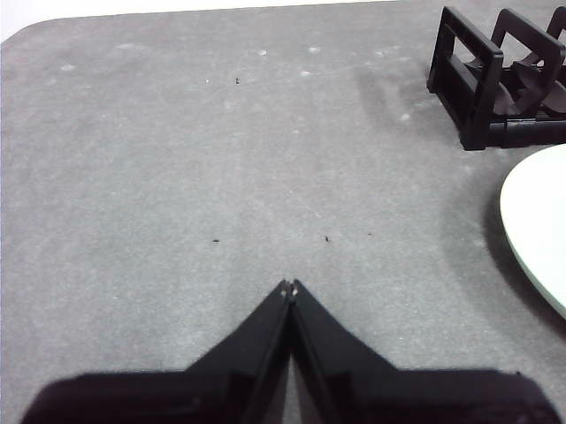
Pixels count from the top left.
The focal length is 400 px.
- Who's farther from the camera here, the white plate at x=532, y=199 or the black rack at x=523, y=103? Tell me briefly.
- It's the black rack.
